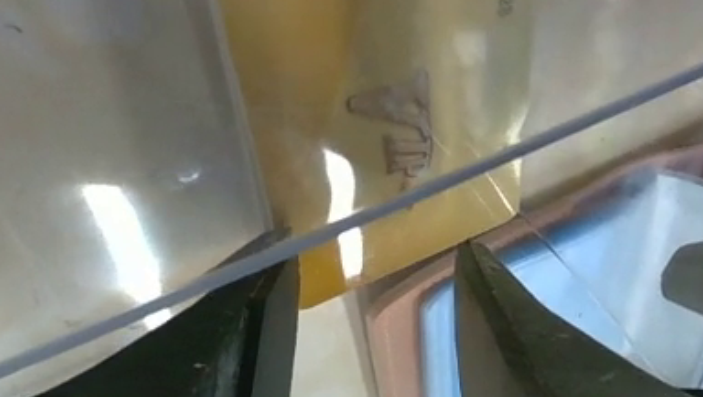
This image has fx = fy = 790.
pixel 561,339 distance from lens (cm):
9.5
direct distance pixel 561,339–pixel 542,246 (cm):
10.1
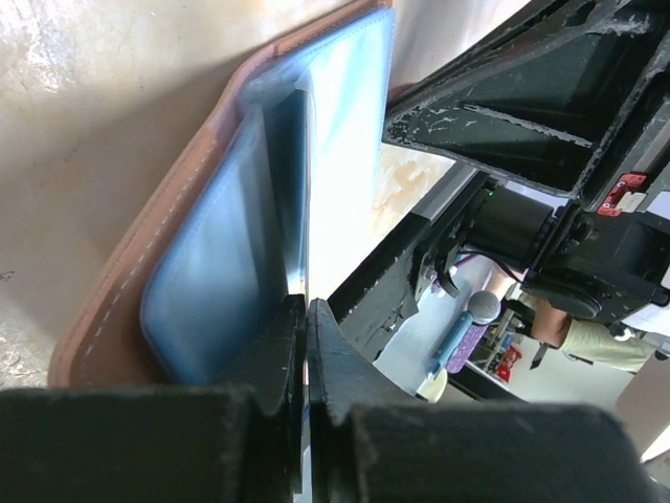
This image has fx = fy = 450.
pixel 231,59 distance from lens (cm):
11.4
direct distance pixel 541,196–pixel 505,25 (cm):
26.8
